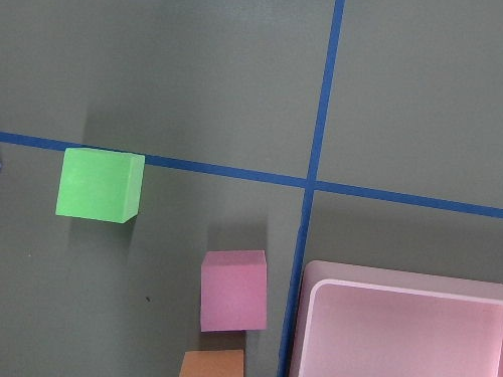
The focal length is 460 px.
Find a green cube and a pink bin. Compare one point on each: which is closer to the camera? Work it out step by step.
Green cube: at (100, 186), depth ≈ 41.6 cm
Pink bin: at (370, 322), depth ≈ 49.0 cm
Depths: 41.6 < 49.0
Closer: green cube
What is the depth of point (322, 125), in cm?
49.1
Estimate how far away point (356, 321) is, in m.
0.49
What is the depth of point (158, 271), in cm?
47.7
